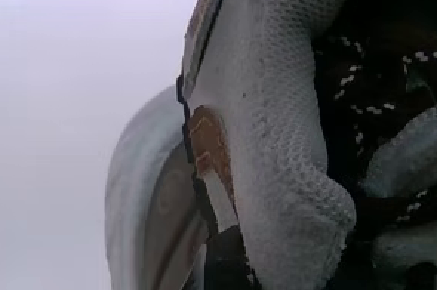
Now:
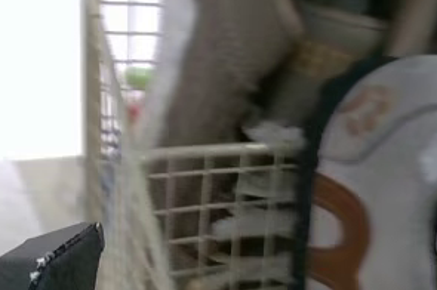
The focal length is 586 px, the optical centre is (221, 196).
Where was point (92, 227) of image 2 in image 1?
on the gripper
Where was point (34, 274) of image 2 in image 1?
on the gripper
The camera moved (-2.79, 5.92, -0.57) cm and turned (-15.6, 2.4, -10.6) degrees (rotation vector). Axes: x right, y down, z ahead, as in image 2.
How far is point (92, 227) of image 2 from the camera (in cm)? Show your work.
Match in image 1: it moves with the camera, so can't triangulate
Depth: about 10.1 cm
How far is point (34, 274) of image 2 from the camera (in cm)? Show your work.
Match in image 1: it moves with the camera, so can't triangulate
Depth: about 7.2 cm
